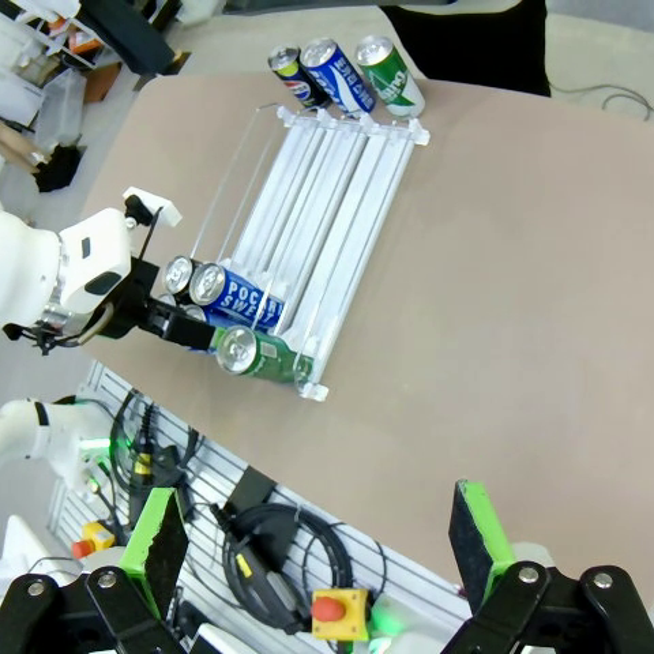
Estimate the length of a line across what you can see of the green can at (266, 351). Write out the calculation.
Actual size ≈ 4.6 cm
Edge pixels: (258, 376), (271, 336)
Size in pixels = √((271 - 258)² + (376 - 336)²) = 42 px
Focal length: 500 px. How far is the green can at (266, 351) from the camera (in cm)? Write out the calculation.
Distance from the camera = focal length · actual size / size in pixels = 500 · 4.6 / 42 = 54.8 cm
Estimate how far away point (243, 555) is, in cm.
74.3
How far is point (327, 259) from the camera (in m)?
0.646
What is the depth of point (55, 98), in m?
2.812
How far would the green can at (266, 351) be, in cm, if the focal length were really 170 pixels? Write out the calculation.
Distance from the camera = focal length · actual size / size in pixels = 170 · 4.6 / 42 = 18.6 cm
